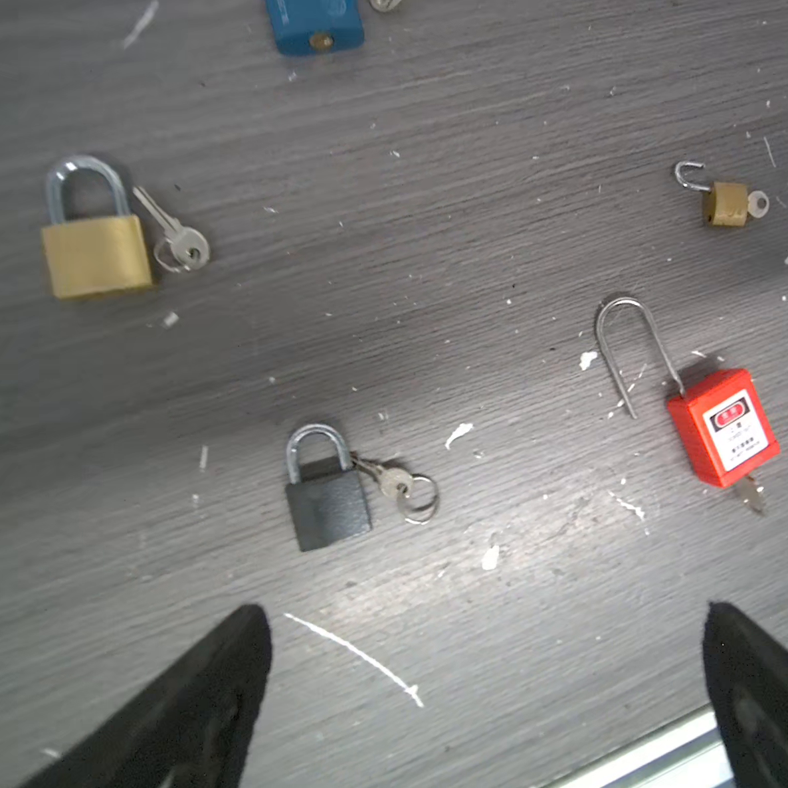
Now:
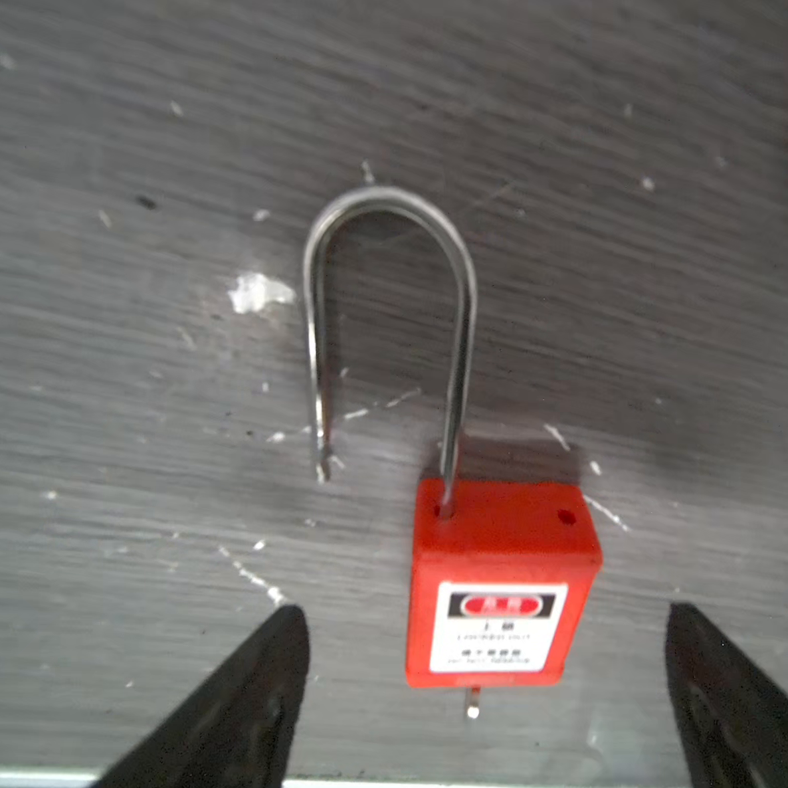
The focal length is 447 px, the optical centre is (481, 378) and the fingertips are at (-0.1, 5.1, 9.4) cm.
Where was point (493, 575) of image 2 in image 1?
[717, 399]
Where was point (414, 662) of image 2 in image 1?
[717, 468]
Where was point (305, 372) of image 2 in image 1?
[610, 378]
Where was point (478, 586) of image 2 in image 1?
[715, 407]
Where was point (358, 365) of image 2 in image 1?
[623, 366]
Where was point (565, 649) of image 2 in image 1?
[767, 424]
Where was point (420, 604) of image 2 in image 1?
[701, 431]
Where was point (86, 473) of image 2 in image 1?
[554, 476]
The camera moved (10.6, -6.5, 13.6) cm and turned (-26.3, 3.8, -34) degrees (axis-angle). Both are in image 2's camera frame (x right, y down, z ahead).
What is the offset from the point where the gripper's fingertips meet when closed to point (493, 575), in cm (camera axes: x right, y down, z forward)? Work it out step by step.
Same point in image 1: (717, 399)
Lens distortion: small
Corrected for the turn = (717, 399) rotated by (26.3, -3.8, 34) degrees = (693, 323)
Parallax in y = 323 - 575 = -252 px
Pixels from centre = 323 - 378 = -55 px
Depth = (focal length * move down - pixels from centre * move ahead) / parallax = (447 * (-6.5) - (-55) * 13.6) / (-252) = (-2905.5 - (-748)) / (-252) = -2157.5 / (-252) = 8.6 cm
Right of the camera ~ 0.2 cm
Down from the camera ~ 3.5 cm
Offset = (right, down, depth) - fingertips = (0.2, 3.5, 8.6) - (-0.1, 5.1, 9.4) = (0.3, -1.6, -0.8) cm
Between the fingers? maybe
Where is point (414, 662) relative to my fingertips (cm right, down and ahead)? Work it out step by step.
Same point in image 1: (717, 468)
Lens distortion: small
Corrected for the turn = (717, 468) rotated by (26.3, -3.8, 34) degrees = (645, 373)
Parallax in y = 373 - 662 = -289 px
Pixels from centre = 373 - 378 = -5 px
Depth = (focal length * move down - pixels from centre * move ahead) / parallax = (447 * (-6.5) - (-5) * 13.6) / (-289) = (-2905.5 - (-68)) / (-289) = -2837.5 / (-289) = 9.8 cm
Right of the camera ~ -1.5 cm
Down from the camera ~ 5.8 cm
Offset = (right, down, depth) - fingertips = (-1.5, 5.8, 9.8) - (-0.1, 5.1, 9.4) = (-1.4, 0.7, 0.4) cm
Between the fingers? yes
